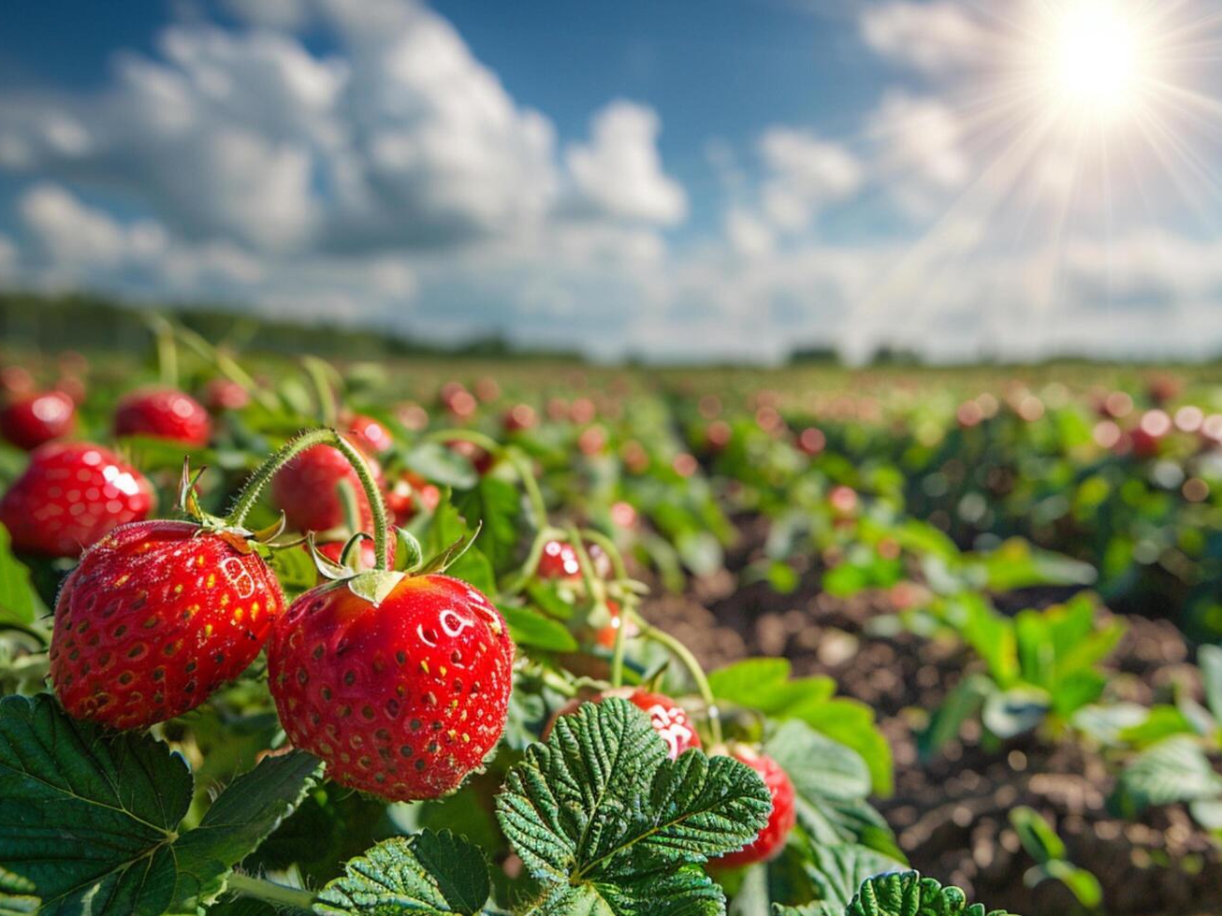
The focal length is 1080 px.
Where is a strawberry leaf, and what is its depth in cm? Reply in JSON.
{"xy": [241, 822], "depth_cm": 14.5}
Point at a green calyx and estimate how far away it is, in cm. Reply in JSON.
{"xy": [381, 575], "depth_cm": 15.1}
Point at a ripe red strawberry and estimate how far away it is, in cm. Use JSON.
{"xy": [394, 683], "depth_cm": 14.8}
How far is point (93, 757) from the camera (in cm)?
14.9
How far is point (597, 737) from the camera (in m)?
0.15
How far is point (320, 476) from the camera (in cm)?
21.0
